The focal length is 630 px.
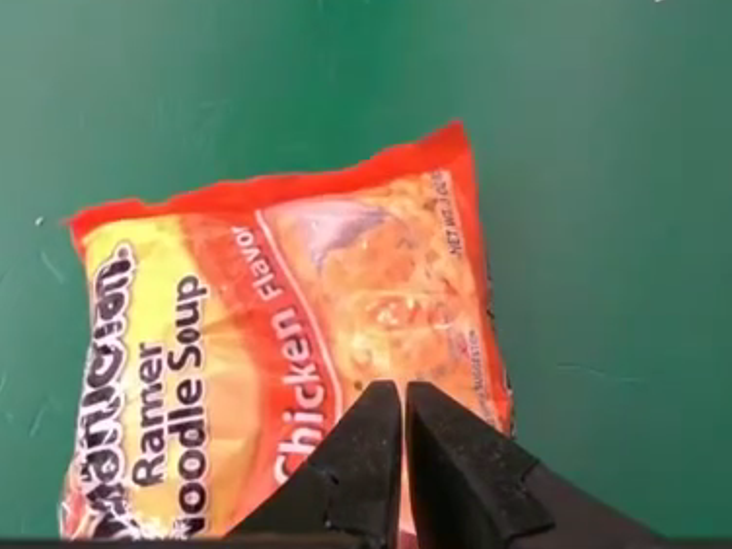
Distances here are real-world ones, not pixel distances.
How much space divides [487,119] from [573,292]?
0.213 feet

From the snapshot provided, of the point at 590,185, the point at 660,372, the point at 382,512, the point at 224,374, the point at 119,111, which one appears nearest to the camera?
the point at 382,512

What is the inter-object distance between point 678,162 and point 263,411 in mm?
145

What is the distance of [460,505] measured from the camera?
70 millimetres

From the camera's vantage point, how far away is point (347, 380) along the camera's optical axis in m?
0.146

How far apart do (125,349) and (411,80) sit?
132mm

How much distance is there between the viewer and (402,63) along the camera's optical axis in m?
0.225

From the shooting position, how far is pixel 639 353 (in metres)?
0.178

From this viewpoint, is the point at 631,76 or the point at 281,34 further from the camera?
the point at 281,34

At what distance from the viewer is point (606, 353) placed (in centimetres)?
17.9

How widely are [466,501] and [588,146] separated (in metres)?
0.160

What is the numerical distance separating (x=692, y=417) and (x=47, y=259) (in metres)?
0.211

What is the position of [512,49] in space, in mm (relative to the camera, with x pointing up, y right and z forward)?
(77, 50, 220)

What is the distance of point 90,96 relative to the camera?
0.798 ft

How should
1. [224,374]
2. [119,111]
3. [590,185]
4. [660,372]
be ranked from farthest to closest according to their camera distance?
[119,111]
[590,185]
[660,372]
[224,374]

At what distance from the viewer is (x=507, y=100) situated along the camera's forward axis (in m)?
0.213

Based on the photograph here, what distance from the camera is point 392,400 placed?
0.315 ft

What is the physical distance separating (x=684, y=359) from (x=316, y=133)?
0.443ft

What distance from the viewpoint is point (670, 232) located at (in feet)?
0.620

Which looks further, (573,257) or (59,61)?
(59,61)

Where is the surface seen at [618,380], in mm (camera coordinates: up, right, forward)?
(-30, 70, 176)

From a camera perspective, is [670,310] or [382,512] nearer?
[382,512]

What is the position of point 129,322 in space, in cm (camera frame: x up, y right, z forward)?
(-1.2, -6.1, 15.9)
